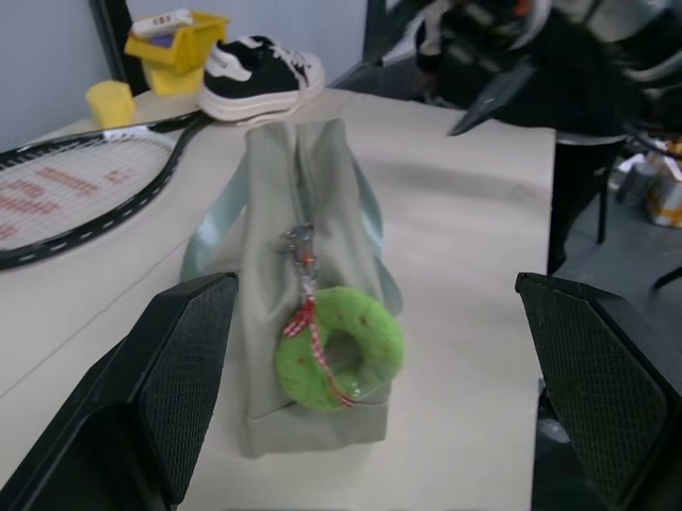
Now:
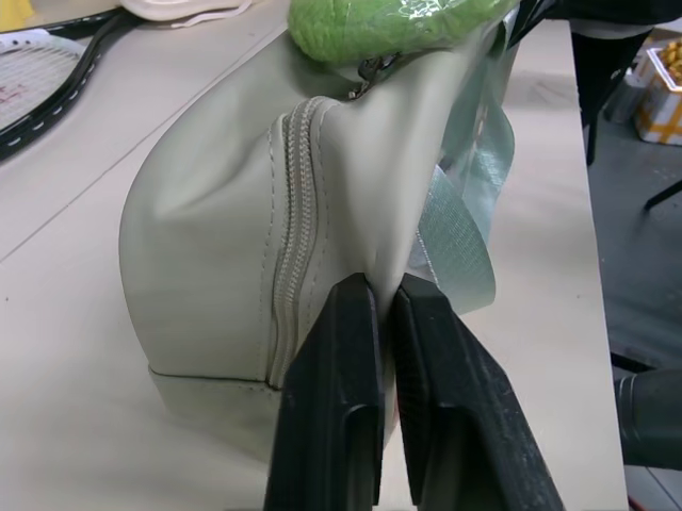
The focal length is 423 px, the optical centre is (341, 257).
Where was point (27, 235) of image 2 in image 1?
[136, 281]
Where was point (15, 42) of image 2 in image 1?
[124, 134]
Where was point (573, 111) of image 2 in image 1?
[544, 210]
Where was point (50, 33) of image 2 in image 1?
[149, 129]
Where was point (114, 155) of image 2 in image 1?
[195, 227]
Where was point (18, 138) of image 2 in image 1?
[130, 210]
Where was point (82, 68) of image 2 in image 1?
[173, 158]
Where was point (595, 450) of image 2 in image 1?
[506, 449]
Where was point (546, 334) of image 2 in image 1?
[488, 374]
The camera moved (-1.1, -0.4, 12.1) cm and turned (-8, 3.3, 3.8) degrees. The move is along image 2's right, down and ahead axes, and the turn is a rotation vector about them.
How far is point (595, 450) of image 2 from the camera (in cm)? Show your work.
In image 1: (506, 449)
Lens distortion: small
With the camera's turn undone = (506, 449) rotated by (8, -3.3, -3.8) degrees = (481, 369)
Shift in x = 481 − 595 = -114 px
Pixels from centre = 481 − 341 = 140 px
Depth = (focal length × move right − pixels from centre × move ahead) / shift = (423 × (-1.1) − 140 × 12.1) / (-114) = (-465.3 − 1694) / (-114) = -2159.3 / (-114) = 18.9 cm
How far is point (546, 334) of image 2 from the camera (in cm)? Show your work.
In image 1: (488, 374)
Lens distortion: small
With the camera's turn undone = (488, 374) rotated by (8, -3.3, -3.8) degrees = (463, 302)
Shift in x = 463 − 546 = -83 px
Pixels from centre = 463 − 341 = 122 px
Depth = (focal length × move right − pixels from centre × move ahead) / shift = (423 × (-1.1) − 122 × 12.1) / (-83) = (-465.3 − 1476.2) / (-83) = -1941.5 / (-83) = 23.4 cm
